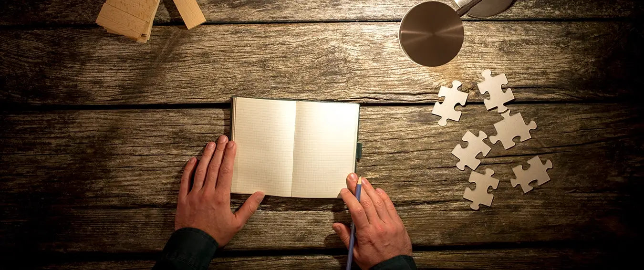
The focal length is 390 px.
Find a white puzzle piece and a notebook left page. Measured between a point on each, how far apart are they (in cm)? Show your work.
White puzzle piece: pixel (449, 103), depth ≈ 60.4 cm
Notebook left page: pixel (263, 146), depth ≈ 57.9 cm
Gap in the image plane ≈ 29.1 cm
Depth gap = 60.4 - 57.9 = 2.5 cm
Distance = √(gap in the image plane² + depth gap²) = √(29.1² + 2.5²) = 29.2 cm
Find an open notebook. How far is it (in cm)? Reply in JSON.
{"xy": [293, 146], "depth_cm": 58.0}
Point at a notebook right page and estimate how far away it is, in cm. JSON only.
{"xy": [323, 148], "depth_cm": 57.8}
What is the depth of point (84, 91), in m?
0.593
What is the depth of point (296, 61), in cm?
59.7
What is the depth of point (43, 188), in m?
0.595
